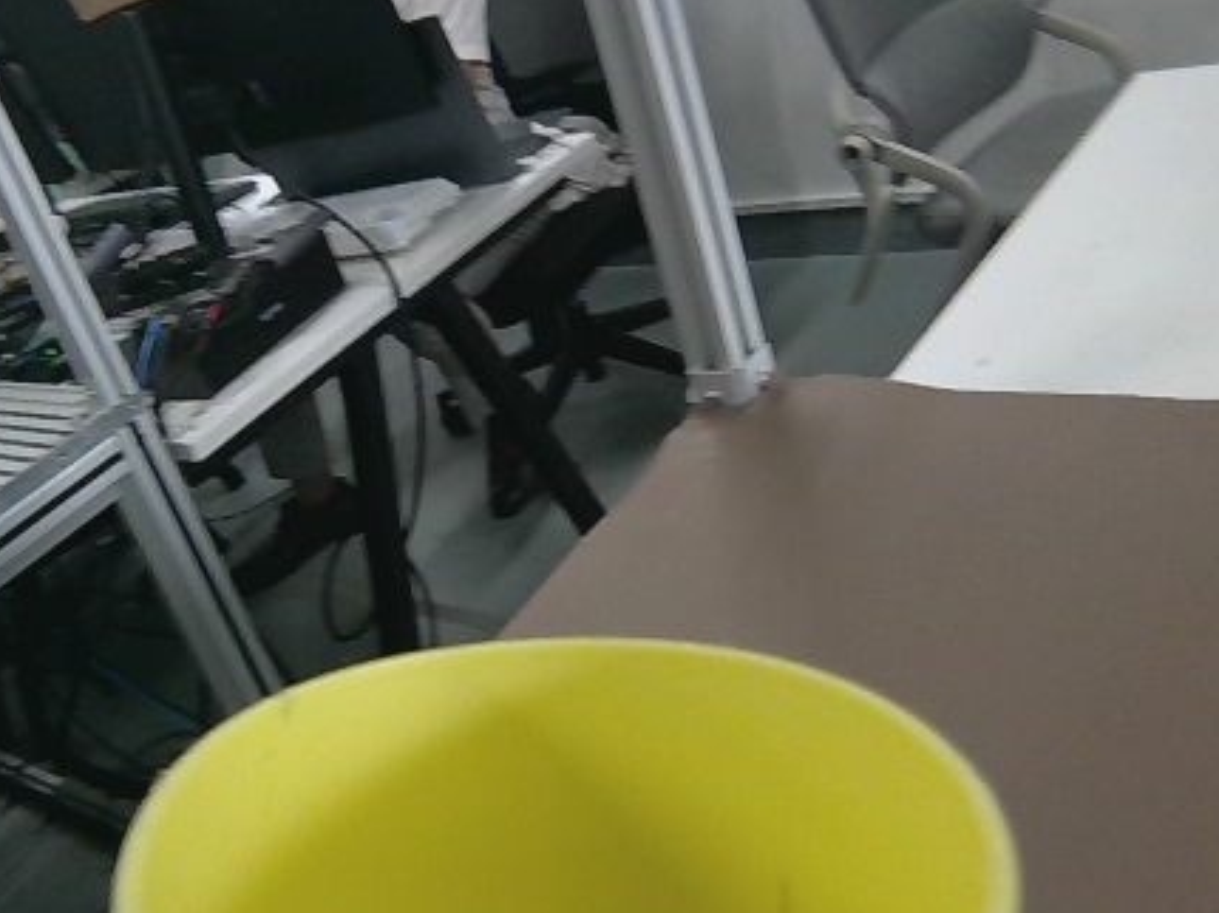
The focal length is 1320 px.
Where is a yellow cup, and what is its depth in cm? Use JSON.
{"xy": [557, 857], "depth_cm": 15.1}
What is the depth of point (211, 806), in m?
0.129
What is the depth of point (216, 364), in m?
1.169
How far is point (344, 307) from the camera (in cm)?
128.3
